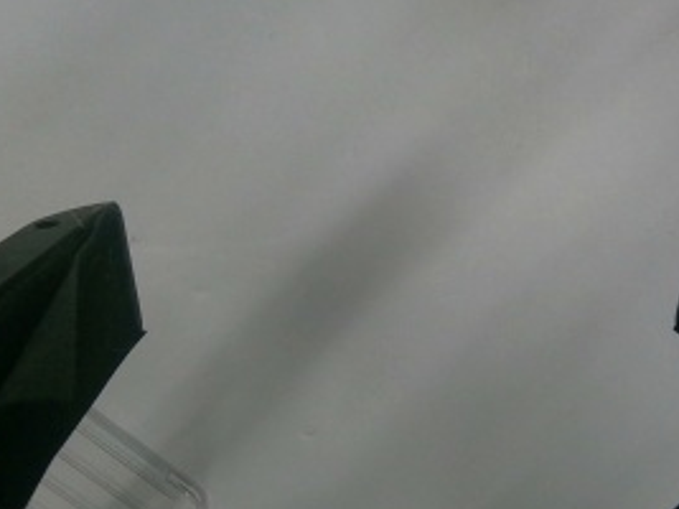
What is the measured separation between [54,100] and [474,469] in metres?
0.168

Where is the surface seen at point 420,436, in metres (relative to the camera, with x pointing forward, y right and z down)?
(0.177, 0.027, 0.059)

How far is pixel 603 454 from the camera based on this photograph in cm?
17.8

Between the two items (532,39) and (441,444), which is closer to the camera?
(532,39)

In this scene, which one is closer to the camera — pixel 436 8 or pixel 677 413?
pixel 436 8

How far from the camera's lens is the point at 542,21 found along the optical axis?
0.505 ft

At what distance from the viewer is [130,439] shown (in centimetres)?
17.6

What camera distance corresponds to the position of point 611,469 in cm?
17.9

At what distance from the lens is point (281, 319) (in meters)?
0.169

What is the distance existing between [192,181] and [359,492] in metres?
0.111

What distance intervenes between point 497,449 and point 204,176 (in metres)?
0.126

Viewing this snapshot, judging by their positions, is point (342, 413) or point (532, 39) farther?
point (342, 413)

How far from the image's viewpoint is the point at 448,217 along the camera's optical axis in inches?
6.46

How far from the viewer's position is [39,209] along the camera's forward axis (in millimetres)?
163

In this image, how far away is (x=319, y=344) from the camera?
17.1 cm

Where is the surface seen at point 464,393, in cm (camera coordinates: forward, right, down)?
(17.4, 4.0, 4.4)

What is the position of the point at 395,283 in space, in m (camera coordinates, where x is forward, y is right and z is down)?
(0.168, 0.017, 0.009)

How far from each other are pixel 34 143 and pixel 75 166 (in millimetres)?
12

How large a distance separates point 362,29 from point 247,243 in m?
0.069

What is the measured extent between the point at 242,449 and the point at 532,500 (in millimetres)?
98

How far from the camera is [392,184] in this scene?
16.2 cm
